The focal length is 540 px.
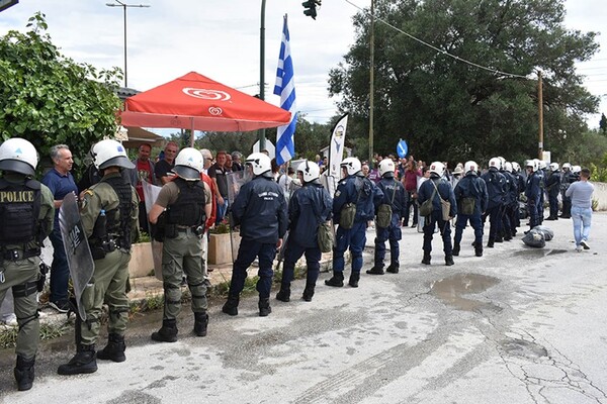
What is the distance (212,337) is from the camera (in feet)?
18.6

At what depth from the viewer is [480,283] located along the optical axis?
27.8ft

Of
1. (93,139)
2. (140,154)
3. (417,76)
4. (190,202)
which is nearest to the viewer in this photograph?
(190,202)

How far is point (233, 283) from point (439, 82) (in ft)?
81.7

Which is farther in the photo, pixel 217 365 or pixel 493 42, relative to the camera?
pixel 493 42

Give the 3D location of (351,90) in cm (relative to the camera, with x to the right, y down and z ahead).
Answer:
(287, -668, 3256)

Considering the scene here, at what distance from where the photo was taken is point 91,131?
629 centimetres

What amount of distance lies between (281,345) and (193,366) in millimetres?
957

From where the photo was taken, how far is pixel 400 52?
29.6m

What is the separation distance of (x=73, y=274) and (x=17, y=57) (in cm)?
279

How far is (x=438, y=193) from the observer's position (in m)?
9.73

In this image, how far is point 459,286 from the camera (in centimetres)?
824

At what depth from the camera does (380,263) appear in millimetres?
9062

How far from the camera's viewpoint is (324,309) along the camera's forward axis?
269 inches

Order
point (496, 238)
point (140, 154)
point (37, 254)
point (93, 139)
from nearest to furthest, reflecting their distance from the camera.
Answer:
point (37, 254)
point (93, 139)
point (140, 154)
point (496, 238)

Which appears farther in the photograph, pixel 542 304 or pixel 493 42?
pixel 493 42

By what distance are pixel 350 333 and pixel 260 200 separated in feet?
5.94

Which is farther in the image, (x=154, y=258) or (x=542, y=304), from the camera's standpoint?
(x=542, y=304)

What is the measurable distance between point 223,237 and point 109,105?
2867mm

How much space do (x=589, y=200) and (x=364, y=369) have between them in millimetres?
8919

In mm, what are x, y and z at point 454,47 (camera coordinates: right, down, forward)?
(8266, -8432, 29781)

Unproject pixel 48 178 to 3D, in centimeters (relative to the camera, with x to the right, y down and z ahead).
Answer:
(-266, -25, 568)

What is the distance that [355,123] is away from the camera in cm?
3369
